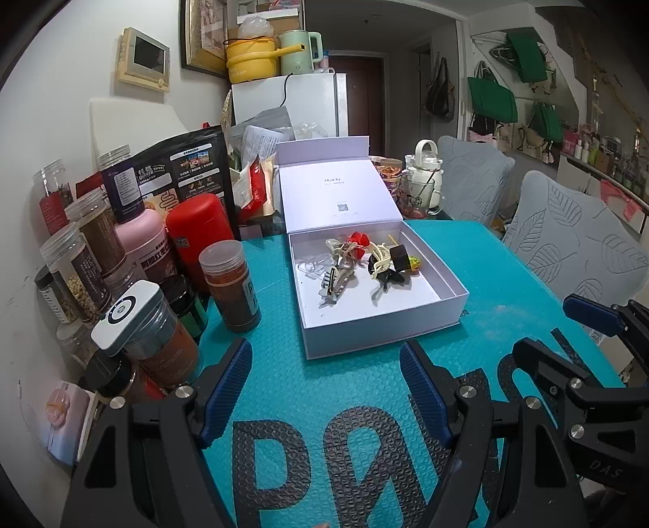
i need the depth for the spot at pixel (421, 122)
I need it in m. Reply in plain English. Roughly 2.504 metres from the viewpoint.
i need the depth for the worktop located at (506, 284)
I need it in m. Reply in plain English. Roughly 0.374 metres from the viewpoint.
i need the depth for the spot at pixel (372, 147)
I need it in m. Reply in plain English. Roughly 3.607 metres from the viewpoint.
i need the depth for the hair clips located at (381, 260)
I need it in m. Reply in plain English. Roughly 0.385 metres from the viewpoint.
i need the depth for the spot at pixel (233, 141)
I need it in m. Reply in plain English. Roughly 0.630 metres from the viewpoint.
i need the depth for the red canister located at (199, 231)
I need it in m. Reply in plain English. Roughly 0.340 metres from the viewpoint.
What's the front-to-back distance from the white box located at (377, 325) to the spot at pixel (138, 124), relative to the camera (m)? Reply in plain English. Roughly 0.090 metres farther from the camera.
